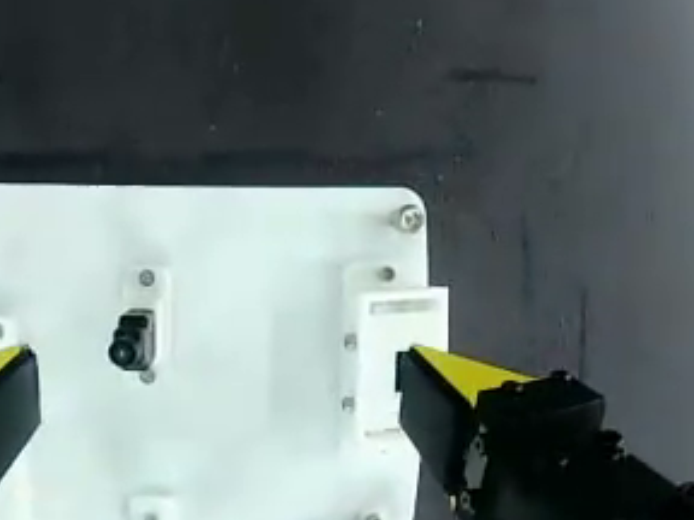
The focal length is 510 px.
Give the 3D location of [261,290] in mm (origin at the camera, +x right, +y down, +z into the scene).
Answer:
(-27, 10, 162)

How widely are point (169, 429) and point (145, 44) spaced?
0.441ft

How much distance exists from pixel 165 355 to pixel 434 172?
115 mm

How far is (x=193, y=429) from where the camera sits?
156 mm

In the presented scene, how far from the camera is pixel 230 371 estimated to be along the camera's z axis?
0.159 meters

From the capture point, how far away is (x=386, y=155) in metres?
0.182

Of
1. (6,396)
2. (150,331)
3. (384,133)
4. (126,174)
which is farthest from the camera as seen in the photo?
(384,133)

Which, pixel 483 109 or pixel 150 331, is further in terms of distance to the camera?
pixel 483 109

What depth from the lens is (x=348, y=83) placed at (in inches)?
7.03

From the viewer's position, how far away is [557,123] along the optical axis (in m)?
0.204

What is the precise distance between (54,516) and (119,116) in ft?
0.481

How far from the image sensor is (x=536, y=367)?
200 mm

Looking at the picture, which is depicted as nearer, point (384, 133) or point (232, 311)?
point (232, 311)

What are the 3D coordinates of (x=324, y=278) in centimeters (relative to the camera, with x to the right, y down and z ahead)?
(-0.7, 0.6, 16.7)

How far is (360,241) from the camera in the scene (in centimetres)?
17.0

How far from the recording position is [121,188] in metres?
0.151

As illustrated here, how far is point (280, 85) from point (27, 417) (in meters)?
0.135

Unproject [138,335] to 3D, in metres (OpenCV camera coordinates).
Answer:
(-0.053, 0.021, 0.124)

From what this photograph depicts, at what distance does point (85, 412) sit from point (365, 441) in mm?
90

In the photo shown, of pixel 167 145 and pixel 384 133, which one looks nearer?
pixel 167 145

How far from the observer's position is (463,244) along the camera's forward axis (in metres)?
0.190

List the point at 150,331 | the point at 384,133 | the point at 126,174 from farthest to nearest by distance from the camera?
1. the point at 384,133
2. the point at 126,174
3. the point at 150,331

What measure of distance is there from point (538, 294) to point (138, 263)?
0.152 metres
